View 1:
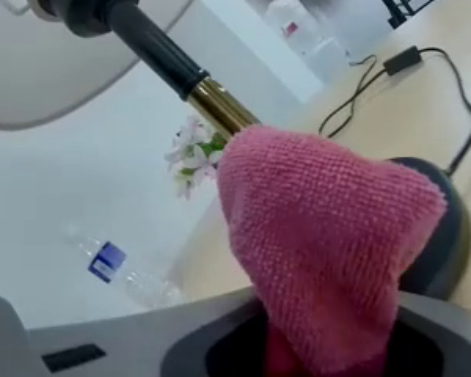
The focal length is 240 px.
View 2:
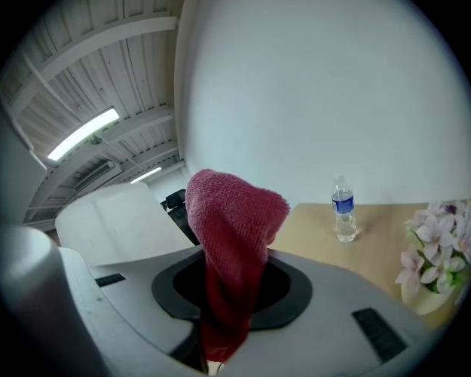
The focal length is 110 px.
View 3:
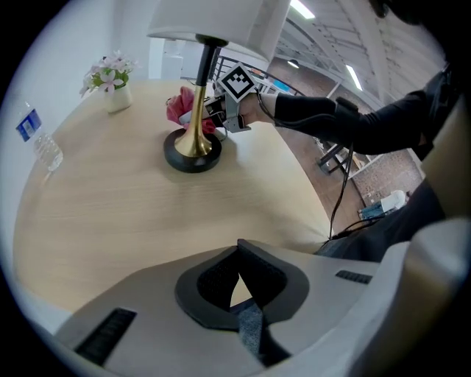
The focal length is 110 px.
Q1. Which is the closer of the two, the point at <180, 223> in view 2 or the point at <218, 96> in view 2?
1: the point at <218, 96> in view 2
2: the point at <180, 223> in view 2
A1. 1

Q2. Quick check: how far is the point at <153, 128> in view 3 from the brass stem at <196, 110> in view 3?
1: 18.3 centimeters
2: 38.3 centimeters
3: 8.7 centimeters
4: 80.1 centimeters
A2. 1

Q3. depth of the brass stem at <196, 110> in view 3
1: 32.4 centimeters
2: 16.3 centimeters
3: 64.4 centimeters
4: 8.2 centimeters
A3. 2

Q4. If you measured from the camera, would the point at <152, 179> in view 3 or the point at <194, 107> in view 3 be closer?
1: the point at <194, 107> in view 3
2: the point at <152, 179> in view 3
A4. 1

